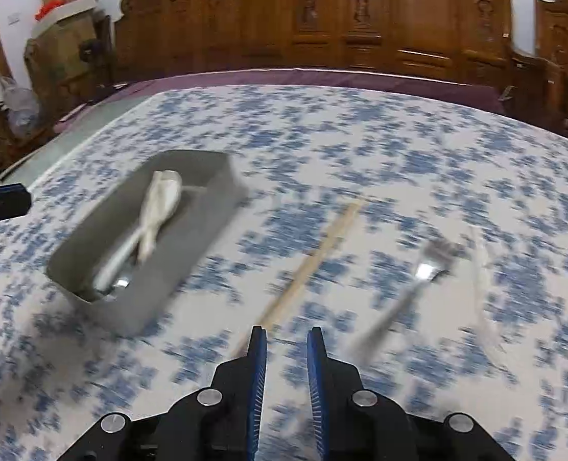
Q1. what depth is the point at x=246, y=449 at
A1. 60mm

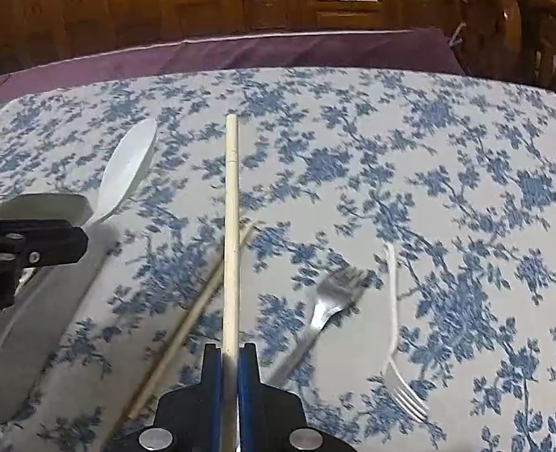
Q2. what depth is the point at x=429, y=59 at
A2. 927mm

